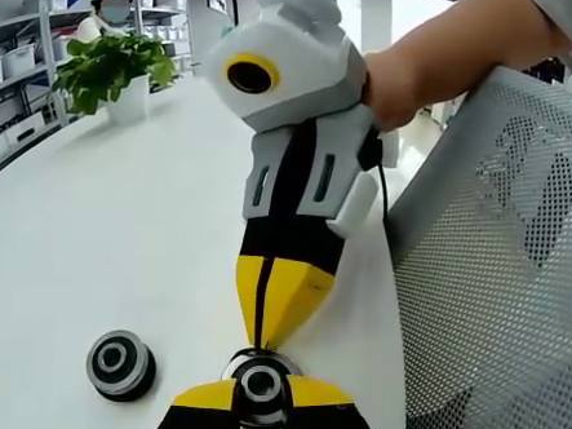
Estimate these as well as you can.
The camera's distance to the spot at (372,118) comes out to 5.2 in.
The spot at (52,250) lies at a distance from the wheel at (260,385) of about 10.7 in.
Going straight from the spot at (261,379) to the spot at (146,39) covers 32.9 in.
For the spot at (146,39) versus the wheel at (260,385), closer to the camera is the wheel at (260,385).
